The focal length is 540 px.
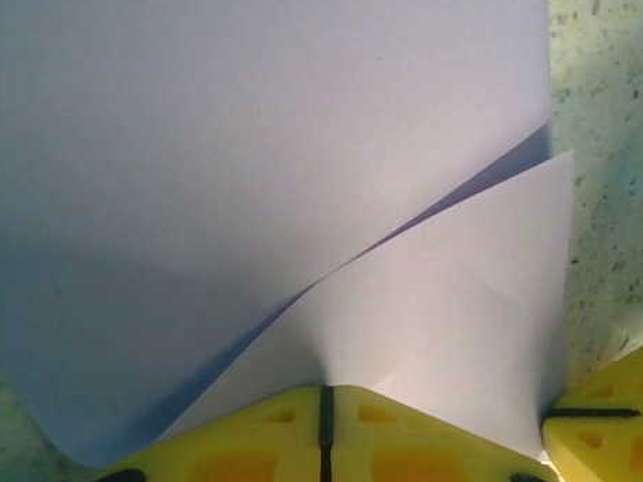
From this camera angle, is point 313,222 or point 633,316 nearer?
point 313,222

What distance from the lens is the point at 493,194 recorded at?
0.105m

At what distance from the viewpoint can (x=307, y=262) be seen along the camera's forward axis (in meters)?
0.085

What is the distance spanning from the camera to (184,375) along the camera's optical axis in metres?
0.079

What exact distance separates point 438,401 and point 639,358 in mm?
58

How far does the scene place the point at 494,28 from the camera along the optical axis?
0.304ft

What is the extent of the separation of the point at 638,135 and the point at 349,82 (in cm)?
8.7

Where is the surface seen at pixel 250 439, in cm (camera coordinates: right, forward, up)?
(-0.9, 7.2, -2.6)

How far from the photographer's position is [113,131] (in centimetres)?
6.4

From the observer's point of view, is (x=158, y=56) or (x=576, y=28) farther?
(x=576, y=28)

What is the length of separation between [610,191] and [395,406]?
0.271ft

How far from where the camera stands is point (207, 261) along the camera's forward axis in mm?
76

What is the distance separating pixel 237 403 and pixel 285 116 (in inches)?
1.76

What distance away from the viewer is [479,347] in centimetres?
11.7

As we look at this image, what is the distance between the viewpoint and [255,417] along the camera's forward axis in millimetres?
78

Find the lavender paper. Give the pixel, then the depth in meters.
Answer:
(222,92), 0.070 meters

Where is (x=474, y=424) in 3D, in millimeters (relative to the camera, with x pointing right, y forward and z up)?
(35, 124, -41)
